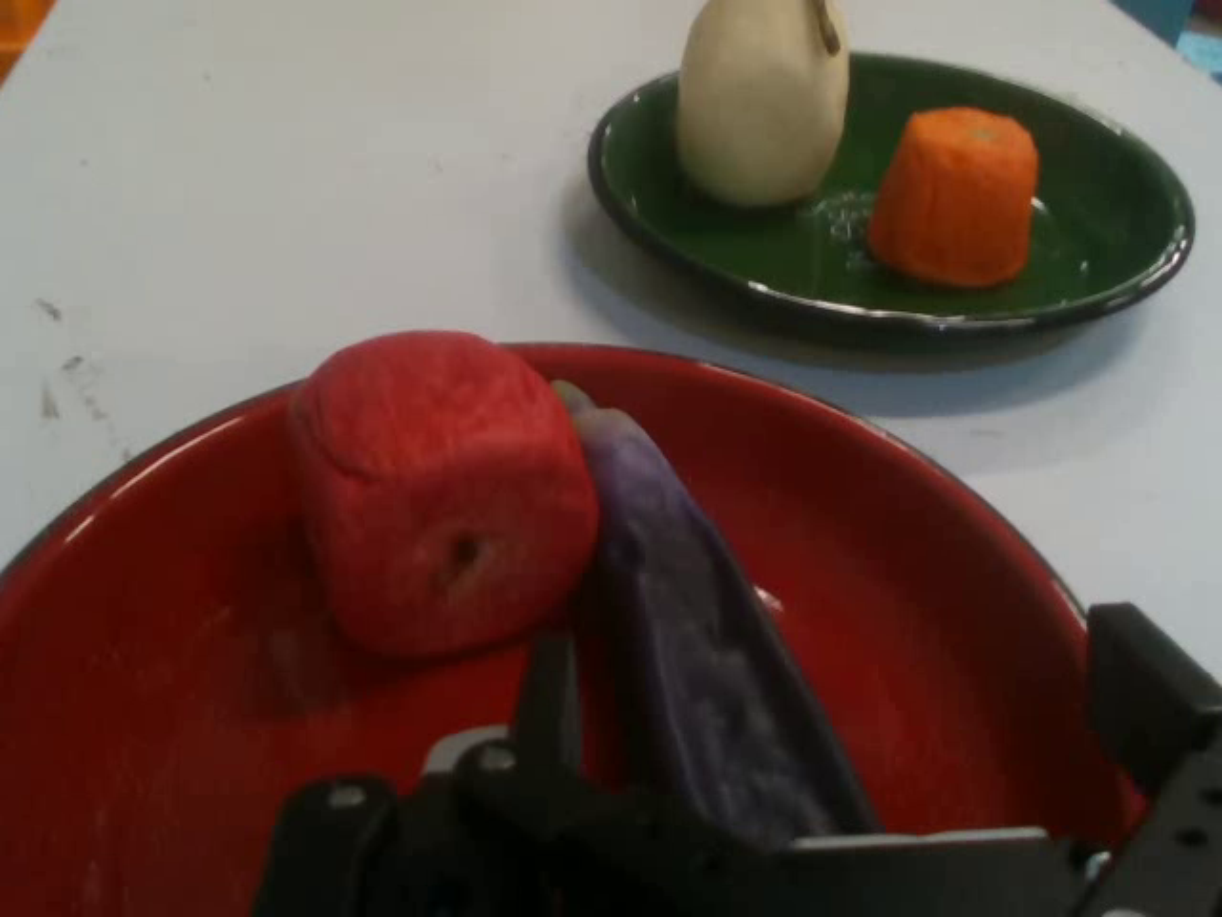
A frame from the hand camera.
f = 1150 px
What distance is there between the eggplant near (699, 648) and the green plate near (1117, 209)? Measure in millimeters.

approx. 297 mm

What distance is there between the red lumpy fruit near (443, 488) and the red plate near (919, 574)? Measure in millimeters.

approx. 123 mm

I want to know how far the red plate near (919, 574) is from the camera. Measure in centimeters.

approx. 29.1 cm

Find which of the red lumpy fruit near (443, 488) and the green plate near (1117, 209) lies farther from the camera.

the green plate

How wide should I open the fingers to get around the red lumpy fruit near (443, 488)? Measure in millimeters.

approx. 64 mm

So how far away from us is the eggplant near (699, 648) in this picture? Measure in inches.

approx. 9.7 in

